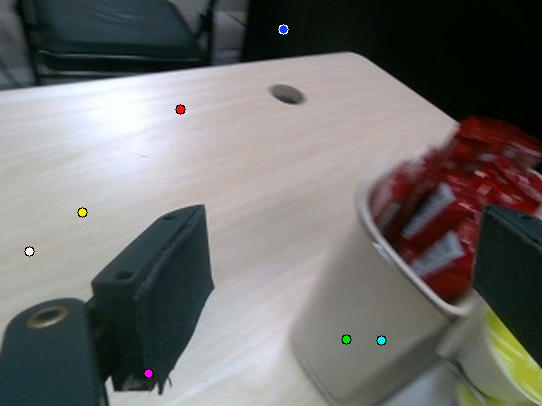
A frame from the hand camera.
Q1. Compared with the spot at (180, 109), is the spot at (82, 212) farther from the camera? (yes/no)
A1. no

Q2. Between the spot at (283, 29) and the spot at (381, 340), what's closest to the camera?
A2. the spot at (381, 340)

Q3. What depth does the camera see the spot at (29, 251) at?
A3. around 26.5 cm

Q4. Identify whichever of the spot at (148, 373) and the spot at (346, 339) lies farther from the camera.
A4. the spot at (346, 339)

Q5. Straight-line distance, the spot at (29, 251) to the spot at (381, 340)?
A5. around 23.8 cm

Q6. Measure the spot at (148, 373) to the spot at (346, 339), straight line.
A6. around 14.9 cm

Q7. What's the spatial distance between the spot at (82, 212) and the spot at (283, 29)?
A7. around 129.4 cm

